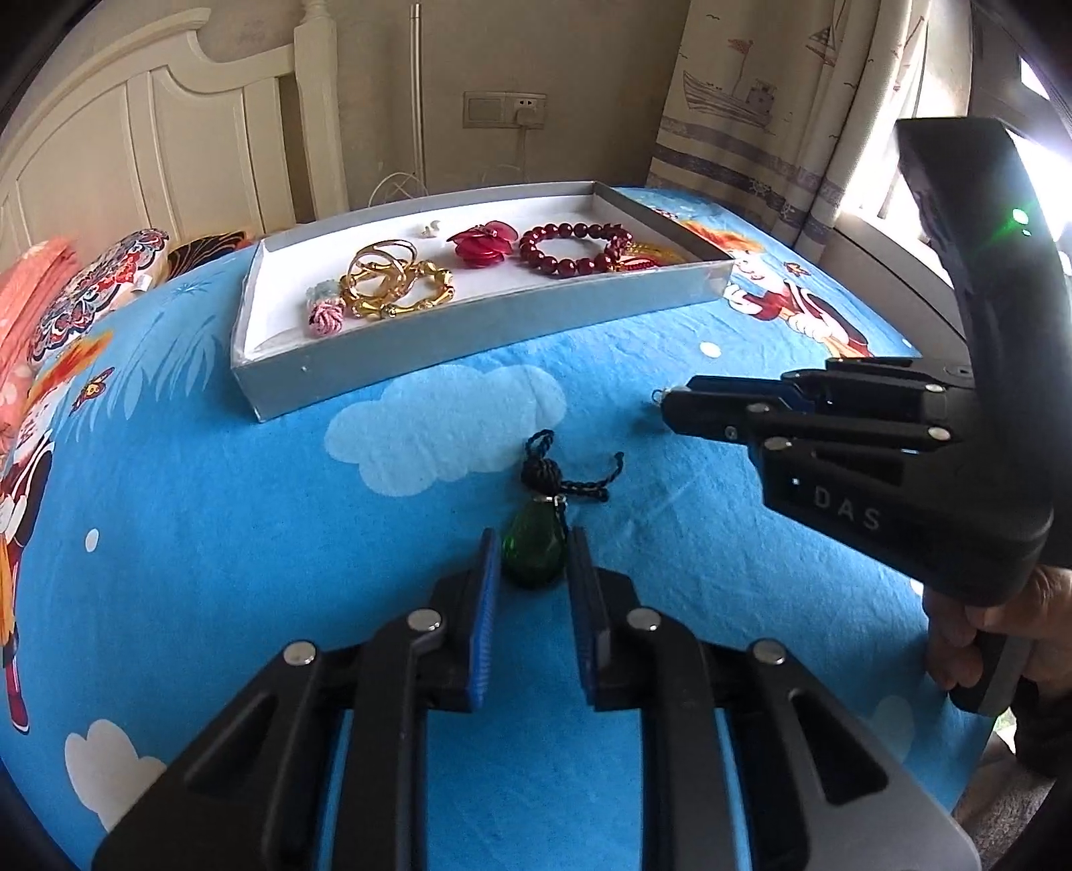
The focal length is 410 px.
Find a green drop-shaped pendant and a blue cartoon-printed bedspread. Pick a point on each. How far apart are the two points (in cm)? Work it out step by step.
Green drop-shaped pendant: pixel (534, 543), depth ≈ 12.3 cm
Blue cartoon-printed bedspread: pixel (381, 476), depth ≈ 14.4 cm
Offset in the image plane ≈ 5.9 cm
Depth offset = 14.4 − 12.3 = 2.1 cm
Straight-line distance = √(offset in the image plane² + depth offset²) = √(5.9² + 2.1²) = 6.3 cm
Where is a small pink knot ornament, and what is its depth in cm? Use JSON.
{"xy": [325, 315], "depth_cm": 18.5}
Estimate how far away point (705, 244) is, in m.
0.247
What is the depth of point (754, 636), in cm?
11.3
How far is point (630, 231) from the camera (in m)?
0.301
